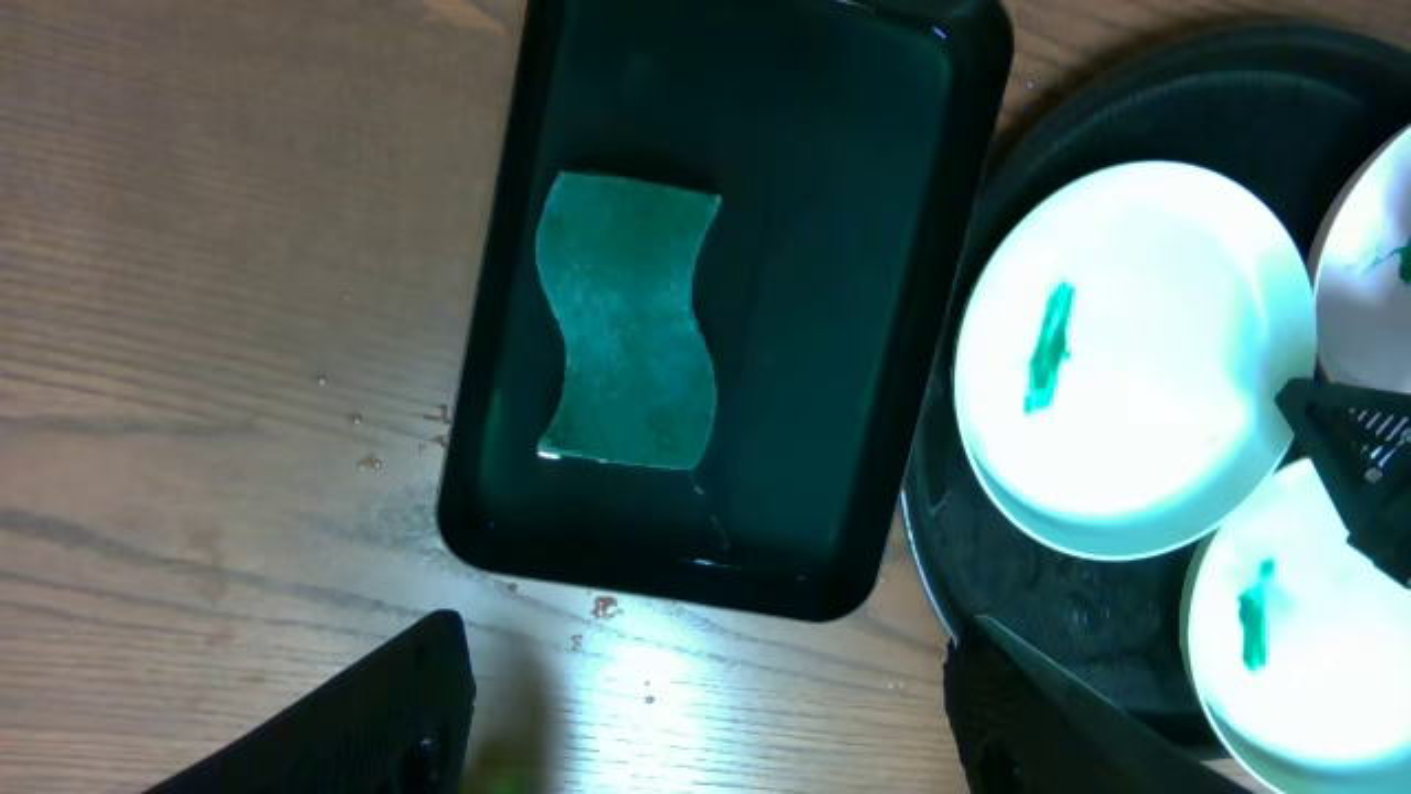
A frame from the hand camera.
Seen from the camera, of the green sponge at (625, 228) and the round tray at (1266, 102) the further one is the round tray.
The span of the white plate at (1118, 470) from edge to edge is 185 millimeters.
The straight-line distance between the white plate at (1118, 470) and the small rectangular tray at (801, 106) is 237 millimeters.
